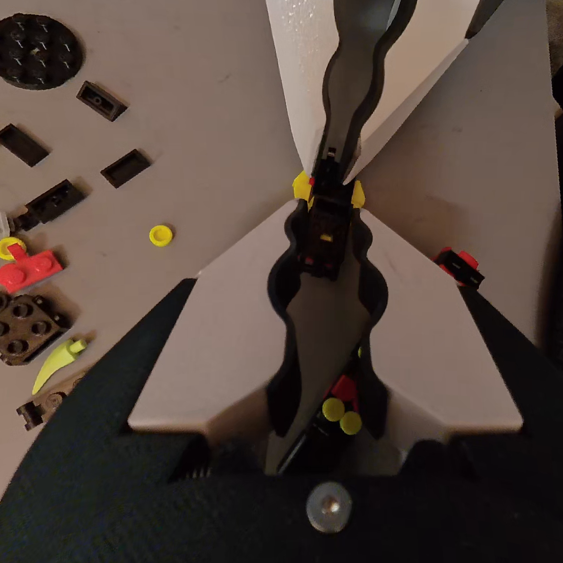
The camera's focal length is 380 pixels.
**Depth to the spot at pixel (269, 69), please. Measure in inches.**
6.7 inches

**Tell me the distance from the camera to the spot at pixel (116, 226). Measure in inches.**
6.0 inches

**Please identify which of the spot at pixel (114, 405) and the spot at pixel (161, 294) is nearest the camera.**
The spot at pixel (114, 405)

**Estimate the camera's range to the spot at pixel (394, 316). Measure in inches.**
3.3 inches

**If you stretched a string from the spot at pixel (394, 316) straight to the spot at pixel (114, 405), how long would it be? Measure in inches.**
2.2 inches

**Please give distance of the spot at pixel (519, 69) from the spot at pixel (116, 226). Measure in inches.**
8.8 inches

